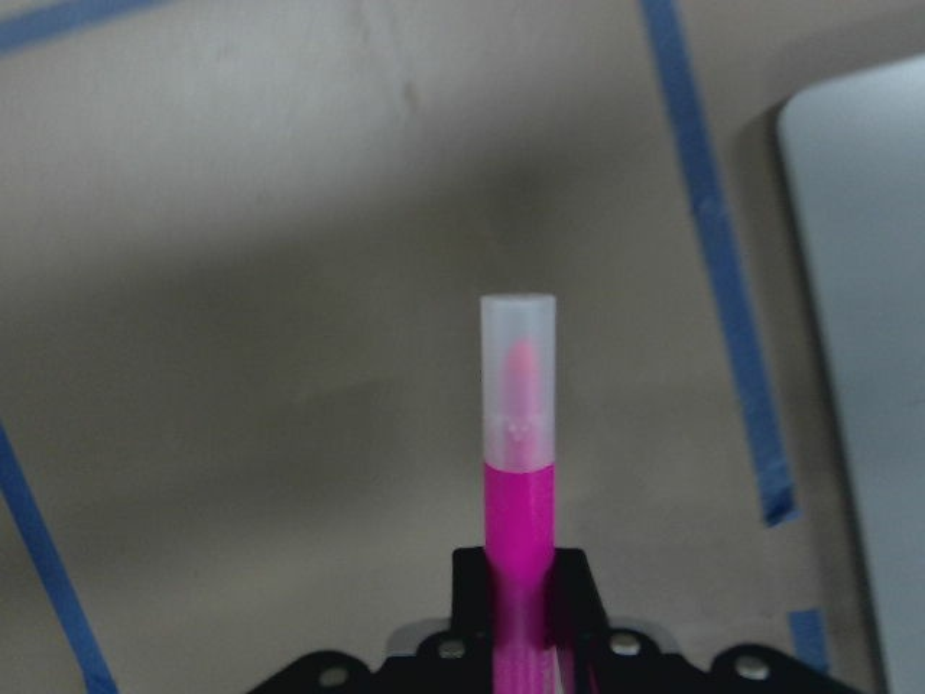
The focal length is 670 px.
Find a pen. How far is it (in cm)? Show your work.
Position in the image: (518, 321)
Endpoints: (484, 494), (552, 494)
Size in the image = 552 - 484 = 68 px
Actual size: about 1.4 cm
Depth = focal length * actual size / size in the image = 670 * 1.4 / 68 = 13.8 cm
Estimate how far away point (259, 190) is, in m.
0.193
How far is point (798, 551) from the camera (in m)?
0.193
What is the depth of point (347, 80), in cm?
18.6
